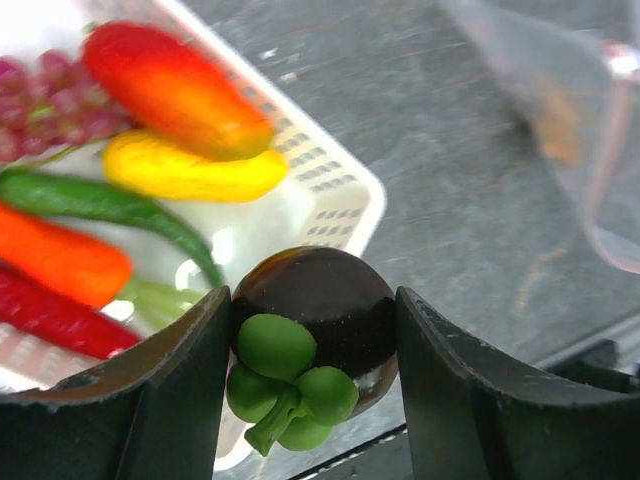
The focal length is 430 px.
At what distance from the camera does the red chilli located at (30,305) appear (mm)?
Around 247 mm.

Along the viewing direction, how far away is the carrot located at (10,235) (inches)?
Its depth is about 9.5 in.

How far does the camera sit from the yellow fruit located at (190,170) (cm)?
Around 27.7 cm.

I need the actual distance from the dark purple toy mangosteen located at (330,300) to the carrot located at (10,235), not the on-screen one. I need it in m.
About 0.208 m, straight-line.

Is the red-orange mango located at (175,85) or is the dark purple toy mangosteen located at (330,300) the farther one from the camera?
The red-orange mango, by depth.

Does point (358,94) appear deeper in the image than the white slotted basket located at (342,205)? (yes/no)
yes

